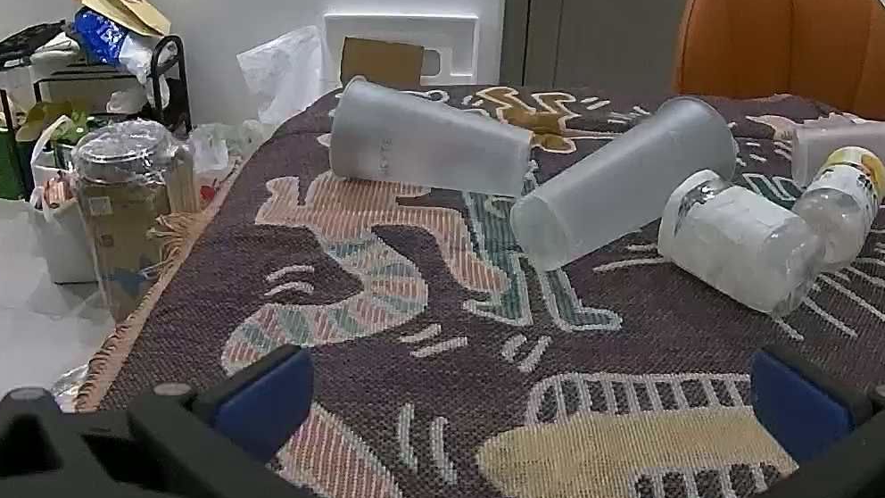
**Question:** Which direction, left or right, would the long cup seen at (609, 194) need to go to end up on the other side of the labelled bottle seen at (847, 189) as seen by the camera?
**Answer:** right

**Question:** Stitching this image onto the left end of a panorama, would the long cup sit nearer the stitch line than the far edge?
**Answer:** yes

